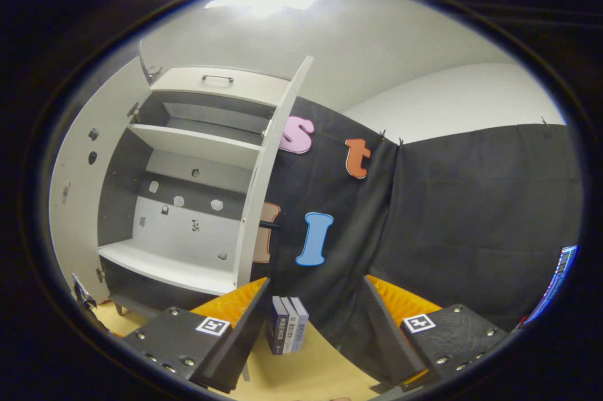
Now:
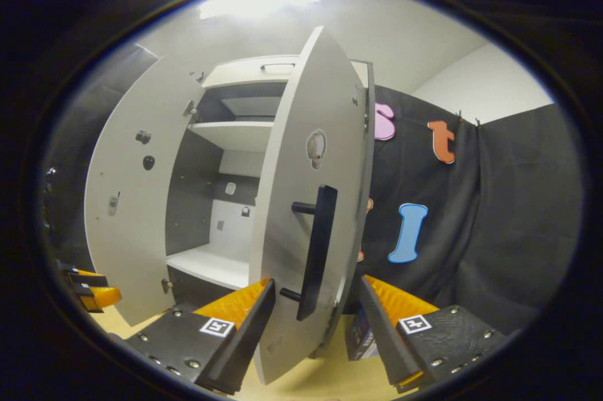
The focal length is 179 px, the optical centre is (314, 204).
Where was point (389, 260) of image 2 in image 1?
[297, 263]
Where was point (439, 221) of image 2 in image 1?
[345, 230]
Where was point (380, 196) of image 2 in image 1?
[287, 204]
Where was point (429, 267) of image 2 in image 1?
[337, 271]
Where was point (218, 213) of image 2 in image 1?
[141, 210]
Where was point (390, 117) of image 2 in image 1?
[310, 132]
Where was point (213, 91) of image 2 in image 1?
[158, 94]
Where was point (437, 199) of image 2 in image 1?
[343, 210]
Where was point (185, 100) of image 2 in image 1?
[132, 101]
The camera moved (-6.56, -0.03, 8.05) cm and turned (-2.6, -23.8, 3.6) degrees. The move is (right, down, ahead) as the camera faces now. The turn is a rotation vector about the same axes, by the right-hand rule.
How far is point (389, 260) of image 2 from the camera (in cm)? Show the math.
In image 1: (297, 263)
Lens distortion: too large to triangulate
Estimated depth ≈ 77.5 cm
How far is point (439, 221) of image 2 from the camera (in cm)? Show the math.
In image 1: (345, 230)
Lens distortion: too large to triangulate
Estimated depth ≈ 72.4 cm
